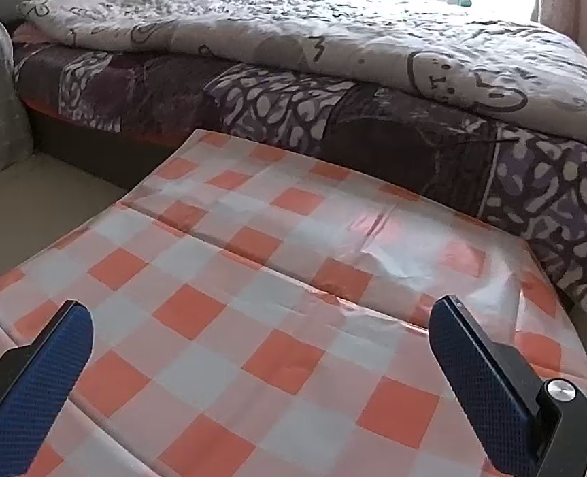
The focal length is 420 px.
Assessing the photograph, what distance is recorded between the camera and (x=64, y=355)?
0.093m

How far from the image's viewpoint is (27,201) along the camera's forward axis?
1.033 m

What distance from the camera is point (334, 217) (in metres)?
0.524

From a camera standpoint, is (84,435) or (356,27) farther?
(356,27)

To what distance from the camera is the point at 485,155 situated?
1.773 ft

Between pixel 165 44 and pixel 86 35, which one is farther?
pixel 86 35

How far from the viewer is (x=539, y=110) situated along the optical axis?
0.534m

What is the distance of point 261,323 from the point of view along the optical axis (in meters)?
0.397

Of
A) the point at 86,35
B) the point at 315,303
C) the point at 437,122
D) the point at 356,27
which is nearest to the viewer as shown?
the point at 315,303

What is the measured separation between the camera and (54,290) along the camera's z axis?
0.412m

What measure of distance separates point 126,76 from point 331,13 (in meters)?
0.742

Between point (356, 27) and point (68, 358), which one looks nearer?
point (68, 358)

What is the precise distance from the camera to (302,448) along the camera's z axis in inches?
11.66

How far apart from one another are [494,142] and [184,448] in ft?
1.747

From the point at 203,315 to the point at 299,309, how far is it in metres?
0.094

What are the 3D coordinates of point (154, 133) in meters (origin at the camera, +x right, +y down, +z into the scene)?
(-0.289, -0.217, 0.822)

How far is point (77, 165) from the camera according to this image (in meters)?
1.153

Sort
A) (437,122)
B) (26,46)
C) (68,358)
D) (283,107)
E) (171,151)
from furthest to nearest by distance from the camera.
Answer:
1. (26,46)
2. (171,151)
3. (283,107)
4. (437,122)
5. (68,358)

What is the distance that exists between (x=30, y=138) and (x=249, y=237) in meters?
1.163

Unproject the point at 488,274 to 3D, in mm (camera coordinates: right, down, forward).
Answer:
(224, 46, 444)

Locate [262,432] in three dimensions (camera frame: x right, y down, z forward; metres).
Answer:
(-0.022, 0.154, 0.307)

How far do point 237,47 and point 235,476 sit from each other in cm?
76.6

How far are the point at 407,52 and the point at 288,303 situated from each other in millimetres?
473
